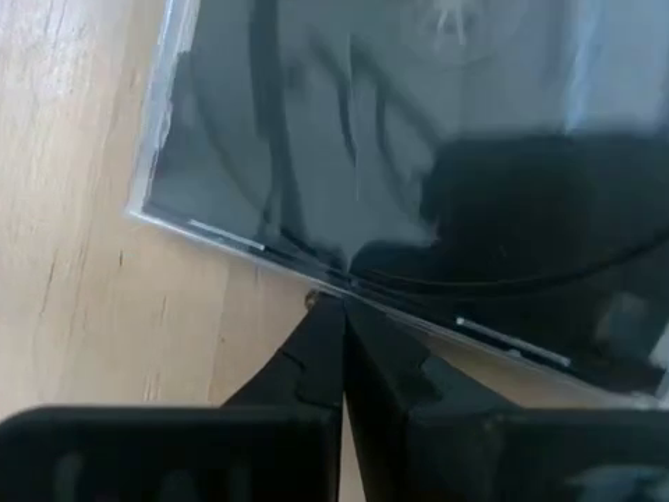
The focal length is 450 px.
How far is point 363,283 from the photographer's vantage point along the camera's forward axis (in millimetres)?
98

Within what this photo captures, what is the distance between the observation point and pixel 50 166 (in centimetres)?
11.9

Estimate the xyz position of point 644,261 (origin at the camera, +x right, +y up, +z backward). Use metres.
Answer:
(0.057, -0.002, -0.088)

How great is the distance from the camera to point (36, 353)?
4.51 inches

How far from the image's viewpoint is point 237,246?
0.342 feet

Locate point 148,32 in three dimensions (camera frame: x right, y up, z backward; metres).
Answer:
(-0.049, 0.058, -0.116)

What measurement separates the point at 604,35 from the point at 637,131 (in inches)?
0.79

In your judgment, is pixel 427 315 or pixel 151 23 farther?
pixel 151 23

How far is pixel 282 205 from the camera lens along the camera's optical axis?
0.10 metres

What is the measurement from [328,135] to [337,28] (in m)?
0.03

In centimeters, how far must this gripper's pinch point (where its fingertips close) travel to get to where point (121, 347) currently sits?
5.5

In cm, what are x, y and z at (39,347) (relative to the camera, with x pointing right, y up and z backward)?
(-7.9, -2.6, -11.5)

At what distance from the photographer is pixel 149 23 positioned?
116 millimetres

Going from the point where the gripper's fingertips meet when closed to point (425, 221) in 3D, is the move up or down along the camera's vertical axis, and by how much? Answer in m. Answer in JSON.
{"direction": "up", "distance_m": 0.025}

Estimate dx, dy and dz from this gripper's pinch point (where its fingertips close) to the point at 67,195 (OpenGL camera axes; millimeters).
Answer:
(-73, 33, -7)

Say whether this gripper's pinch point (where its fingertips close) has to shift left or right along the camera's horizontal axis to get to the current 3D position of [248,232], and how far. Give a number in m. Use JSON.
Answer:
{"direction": "left", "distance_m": 0.021}

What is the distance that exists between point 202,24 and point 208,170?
0.127ft

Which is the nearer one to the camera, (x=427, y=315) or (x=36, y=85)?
(x=427, y=315)

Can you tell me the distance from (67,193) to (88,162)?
0.01m

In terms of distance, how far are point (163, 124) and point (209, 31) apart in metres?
0.03

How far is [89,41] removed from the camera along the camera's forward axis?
120 millimetres

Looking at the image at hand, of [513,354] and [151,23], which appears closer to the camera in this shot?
[513,354]

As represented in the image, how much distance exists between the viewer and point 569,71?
93 mm

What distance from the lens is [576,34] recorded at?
0.305 feet

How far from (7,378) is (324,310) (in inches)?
3.58
